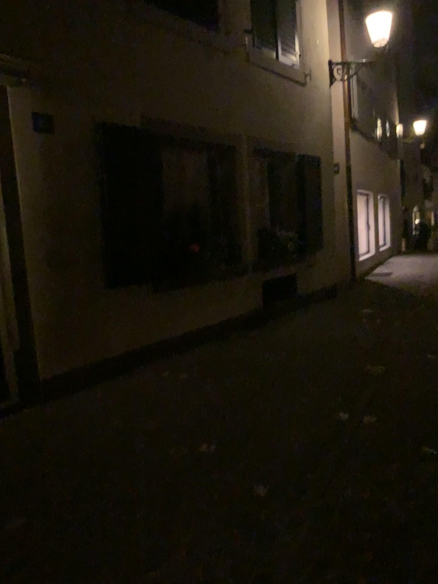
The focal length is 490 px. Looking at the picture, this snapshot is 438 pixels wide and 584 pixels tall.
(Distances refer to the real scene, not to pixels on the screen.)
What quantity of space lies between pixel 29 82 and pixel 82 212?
3.65ft

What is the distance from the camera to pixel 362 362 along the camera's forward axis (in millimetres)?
4746

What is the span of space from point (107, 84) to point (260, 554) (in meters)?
4.05

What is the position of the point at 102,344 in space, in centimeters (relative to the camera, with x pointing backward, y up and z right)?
(-466, -56, -109)

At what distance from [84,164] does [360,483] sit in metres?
3.39

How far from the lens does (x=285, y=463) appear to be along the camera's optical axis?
9.85ft

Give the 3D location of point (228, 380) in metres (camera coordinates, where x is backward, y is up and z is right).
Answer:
(-4.40, -0.85, 0.09)

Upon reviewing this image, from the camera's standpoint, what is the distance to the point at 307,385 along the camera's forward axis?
4.25 metres

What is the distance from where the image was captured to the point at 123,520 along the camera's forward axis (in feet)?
8.26

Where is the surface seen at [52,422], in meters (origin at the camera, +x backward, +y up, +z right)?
(-3.68, -1.02, -1.23)

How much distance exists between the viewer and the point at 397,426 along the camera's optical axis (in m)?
3.39

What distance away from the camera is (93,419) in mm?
3697

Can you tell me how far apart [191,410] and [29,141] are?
8.16ft

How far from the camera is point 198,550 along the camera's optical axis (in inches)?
90.7

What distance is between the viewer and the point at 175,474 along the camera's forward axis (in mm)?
2908

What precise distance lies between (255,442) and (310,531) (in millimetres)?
947

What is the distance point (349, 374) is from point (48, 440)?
2599mm

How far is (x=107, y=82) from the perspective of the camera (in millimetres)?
4574
